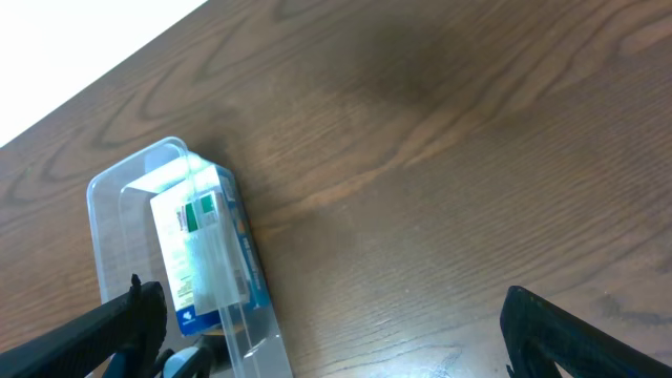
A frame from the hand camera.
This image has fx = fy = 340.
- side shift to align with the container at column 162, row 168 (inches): left: 7
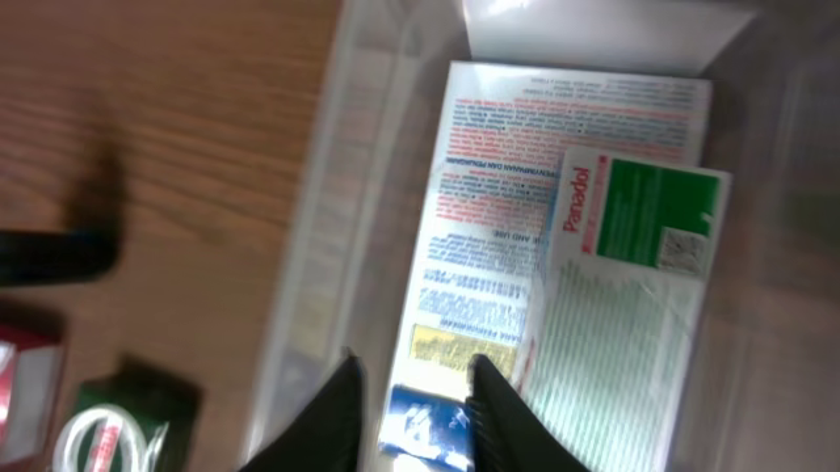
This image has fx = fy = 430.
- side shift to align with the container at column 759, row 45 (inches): right: 6
